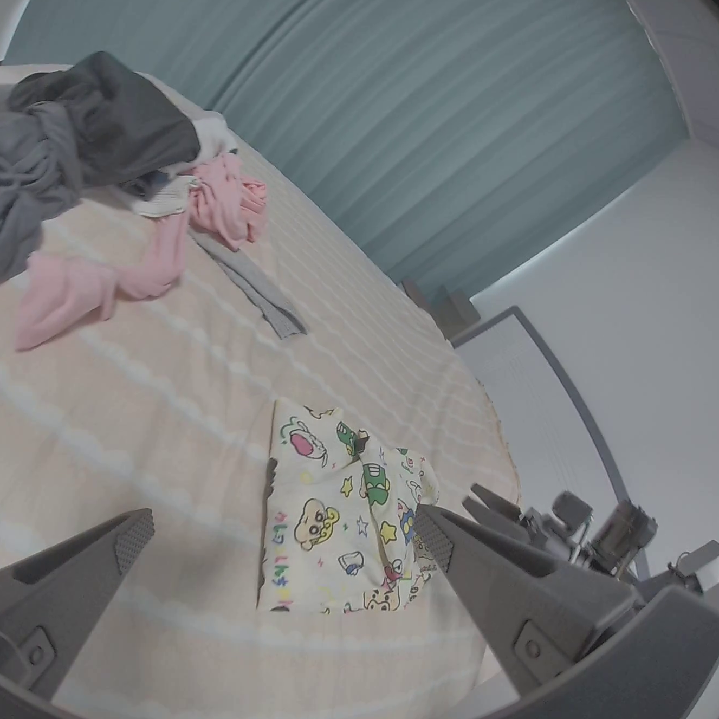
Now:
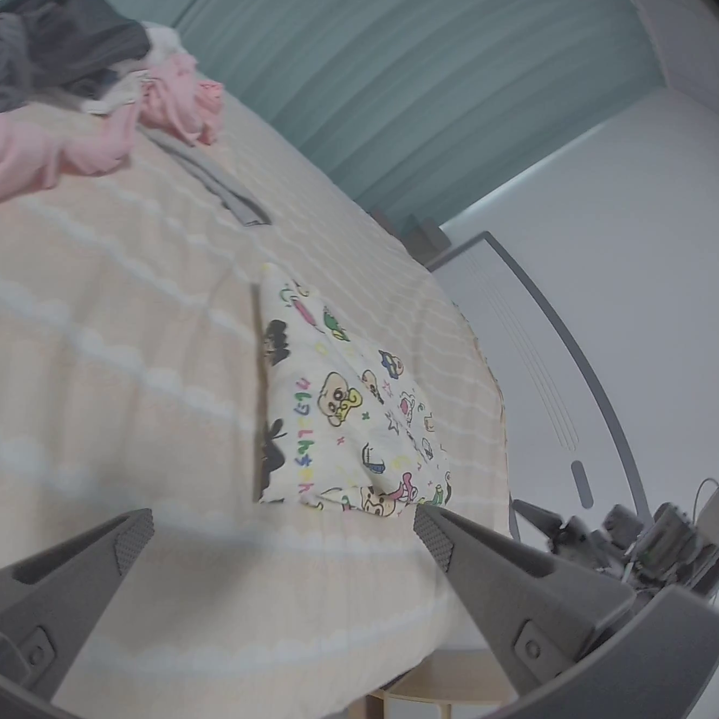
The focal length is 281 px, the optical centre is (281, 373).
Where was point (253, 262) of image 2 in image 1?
[288, 385]
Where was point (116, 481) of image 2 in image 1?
[169, 600]
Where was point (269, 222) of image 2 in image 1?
[305, 331]
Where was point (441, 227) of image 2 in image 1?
[471, 299]
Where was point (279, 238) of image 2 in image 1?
[313, 347]
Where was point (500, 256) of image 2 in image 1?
[528, 332]
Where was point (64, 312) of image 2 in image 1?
[128, 460]
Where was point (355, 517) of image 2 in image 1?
[354, 618]
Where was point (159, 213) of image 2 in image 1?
[206, 342]
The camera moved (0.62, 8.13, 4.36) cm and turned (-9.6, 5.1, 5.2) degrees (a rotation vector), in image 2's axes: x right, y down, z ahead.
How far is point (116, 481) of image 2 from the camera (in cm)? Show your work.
In image 1: (169, 600)
Lens distortion: too large to triangulate
Estimated depth ~ 12.8 cm
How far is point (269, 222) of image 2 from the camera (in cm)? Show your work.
In image 1: (305, 331)
Lens distortion: too large to triangulate
Estimated depth ~ 37.9 cm
